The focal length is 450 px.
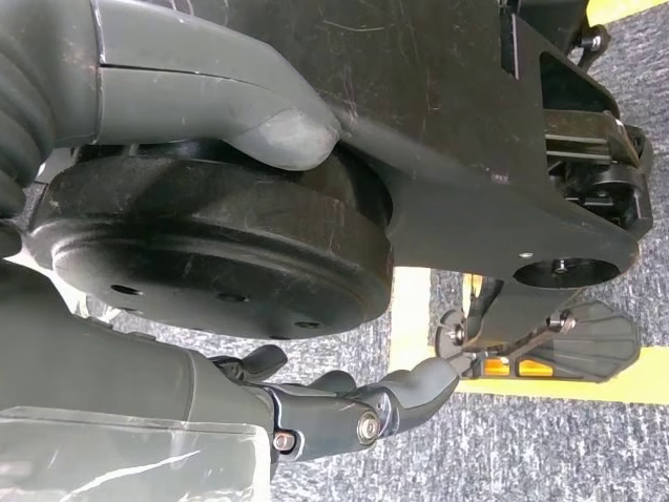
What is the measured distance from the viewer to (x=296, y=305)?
12.0cm

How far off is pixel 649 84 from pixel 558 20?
0.333 metres

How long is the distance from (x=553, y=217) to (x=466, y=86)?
55 mm

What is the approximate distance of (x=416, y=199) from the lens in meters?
0.145

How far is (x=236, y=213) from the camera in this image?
9.8 centimetres

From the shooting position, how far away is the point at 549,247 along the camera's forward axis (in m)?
0.182

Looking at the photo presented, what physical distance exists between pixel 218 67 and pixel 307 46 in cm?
3.9

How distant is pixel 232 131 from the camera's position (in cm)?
9.3

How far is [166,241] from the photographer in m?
0.098

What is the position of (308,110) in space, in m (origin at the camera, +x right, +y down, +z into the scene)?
(-0.006, -0.030, 0.098)

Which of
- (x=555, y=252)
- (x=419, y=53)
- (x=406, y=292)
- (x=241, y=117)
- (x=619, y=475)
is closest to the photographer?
(x=241, y=117)

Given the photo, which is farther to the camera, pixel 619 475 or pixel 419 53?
pixel 619 475

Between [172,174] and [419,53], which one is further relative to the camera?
[419,53]

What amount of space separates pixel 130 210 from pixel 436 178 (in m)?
0.085

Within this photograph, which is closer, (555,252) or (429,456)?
(555,252)

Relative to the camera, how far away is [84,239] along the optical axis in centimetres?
10.3

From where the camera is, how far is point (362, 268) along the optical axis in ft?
0.378

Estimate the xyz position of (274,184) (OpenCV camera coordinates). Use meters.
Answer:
(-0.014, -0.015, 0.103)

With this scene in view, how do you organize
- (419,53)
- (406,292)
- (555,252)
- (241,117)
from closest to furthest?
(241,117), (419,53), (555,252), (406,292)

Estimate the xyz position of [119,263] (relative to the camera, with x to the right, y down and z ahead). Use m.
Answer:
(-0.050, 0.003, 0.105)

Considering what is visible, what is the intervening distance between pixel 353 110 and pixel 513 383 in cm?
50.3

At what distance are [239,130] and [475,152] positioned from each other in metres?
0.078

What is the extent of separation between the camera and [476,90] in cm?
14.6
